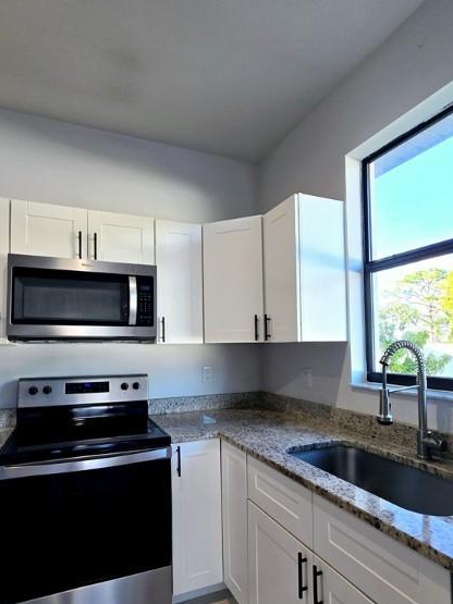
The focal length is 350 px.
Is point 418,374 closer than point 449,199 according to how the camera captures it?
Yes

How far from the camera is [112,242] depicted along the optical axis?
1982 mm

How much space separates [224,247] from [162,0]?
1135 mm

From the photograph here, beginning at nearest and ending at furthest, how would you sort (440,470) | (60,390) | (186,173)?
(440,470)
(60,390)
(186,173)

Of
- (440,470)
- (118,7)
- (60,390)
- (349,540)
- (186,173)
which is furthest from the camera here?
(186,173)

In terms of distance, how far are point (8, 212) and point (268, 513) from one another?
191 centimetres

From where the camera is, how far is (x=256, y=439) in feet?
5.37

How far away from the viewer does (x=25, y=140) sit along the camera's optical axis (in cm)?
220

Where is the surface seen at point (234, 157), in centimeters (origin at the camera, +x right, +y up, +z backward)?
(5, 109, -282)

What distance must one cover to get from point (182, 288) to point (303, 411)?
108 cm

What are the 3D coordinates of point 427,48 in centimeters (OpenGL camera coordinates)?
(84, 105, -164)

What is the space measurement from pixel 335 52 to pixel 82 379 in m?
2.17

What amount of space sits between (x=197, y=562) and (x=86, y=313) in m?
1.41

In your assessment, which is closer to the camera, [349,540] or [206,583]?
[349,540]

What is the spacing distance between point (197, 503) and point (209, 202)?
2.05 m

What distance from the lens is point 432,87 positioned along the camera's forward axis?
1.61 metres

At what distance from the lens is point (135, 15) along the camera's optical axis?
164 centimetres

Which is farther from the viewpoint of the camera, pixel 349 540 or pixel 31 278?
pixel 31 278

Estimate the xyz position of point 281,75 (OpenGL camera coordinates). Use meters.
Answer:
(0.29, 1.19, -2.04)

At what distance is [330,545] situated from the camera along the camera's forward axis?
3.35ft

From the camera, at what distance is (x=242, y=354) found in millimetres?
2633

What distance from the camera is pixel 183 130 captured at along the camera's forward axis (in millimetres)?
2456

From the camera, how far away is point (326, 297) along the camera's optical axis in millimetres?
1890
